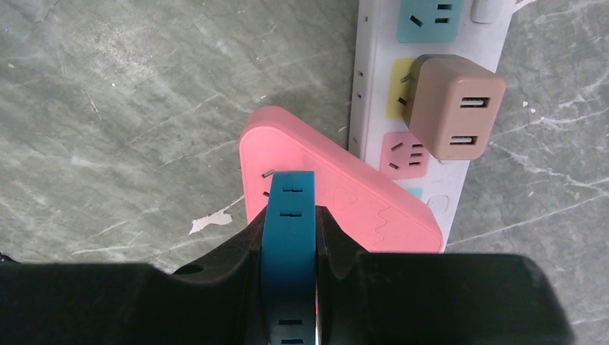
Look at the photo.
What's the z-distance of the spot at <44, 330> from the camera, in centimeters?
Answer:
2.9 cm.
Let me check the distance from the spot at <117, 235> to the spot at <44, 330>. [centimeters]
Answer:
22.5 cm.
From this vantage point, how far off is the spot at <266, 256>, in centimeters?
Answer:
9.4 cm.
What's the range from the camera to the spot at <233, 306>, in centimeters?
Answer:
6.6 cm.
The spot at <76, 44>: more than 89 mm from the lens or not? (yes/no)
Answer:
Yes.
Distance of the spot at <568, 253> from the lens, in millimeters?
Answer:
335 mm.
